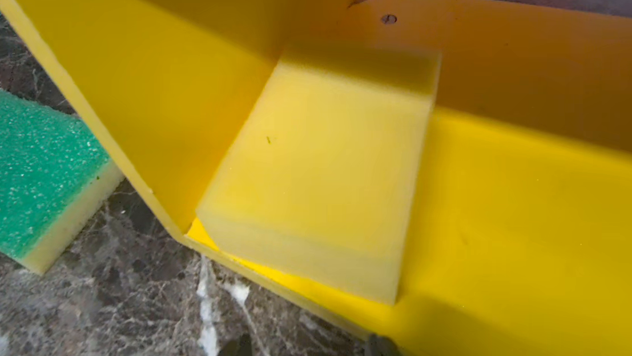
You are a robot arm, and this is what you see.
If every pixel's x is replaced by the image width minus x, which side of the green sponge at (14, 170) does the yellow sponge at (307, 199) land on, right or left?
left
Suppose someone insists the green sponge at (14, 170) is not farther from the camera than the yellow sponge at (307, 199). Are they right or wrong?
wrong
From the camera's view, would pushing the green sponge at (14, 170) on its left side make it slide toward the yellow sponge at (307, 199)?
yes
